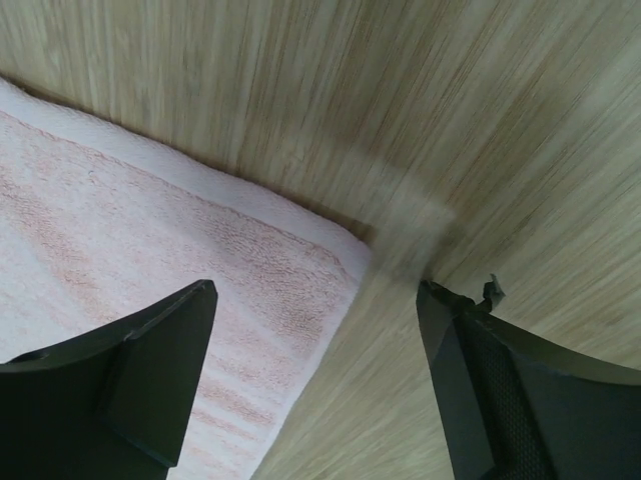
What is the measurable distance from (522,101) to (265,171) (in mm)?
81

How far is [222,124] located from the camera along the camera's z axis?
129 mm

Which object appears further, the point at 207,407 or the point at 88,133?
the point at 207,407

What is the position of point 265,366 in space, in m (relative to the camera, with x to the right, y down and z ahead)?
(-0.033, 0.074, 0.227)

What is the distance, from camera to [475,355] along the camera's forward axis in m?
0.099

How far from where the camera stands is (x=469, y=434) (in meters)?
0.099

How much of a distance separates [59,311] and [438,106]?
0.278 m

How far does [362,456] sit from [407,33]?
26.8 cm

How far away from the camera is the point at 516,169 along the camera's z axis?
110 millimetres

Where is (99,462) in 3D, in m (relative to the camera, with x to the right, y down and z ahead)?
(-0.046, 0.046, 0.079)

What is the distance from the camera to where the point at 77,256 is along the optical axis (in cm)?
21.1

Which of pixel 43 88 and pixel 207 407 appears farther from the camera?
pixel 207 407

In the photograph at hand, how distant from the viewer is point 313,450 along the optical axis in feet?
0.956

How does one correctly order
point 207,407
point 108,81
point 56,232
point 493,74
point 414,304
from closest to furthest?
point 493,74 → point 108,81 → point 414,304 → point 56,232 → point 207,407

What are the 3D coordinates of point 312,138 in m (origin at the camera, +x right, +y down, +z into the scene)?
(-0.003, -0.032, 0.122)

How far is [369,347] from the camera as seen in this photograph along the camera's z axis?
0.185 meters

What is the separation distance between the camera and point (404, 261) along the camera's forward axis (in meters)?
0.144

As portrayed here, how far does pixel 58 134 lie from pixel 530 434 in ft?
0.599

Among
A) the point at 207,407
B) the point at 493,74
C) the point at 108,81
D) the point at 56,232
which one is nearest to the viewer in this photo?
the point at 493,74

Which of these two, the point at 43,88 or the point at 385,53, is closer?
the point at 385,53

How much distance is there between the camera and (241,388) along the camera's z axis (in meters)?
0.256

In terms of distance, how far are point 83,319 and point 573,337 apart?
280 mm

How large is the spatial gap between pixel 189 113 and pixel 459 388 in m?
0.118
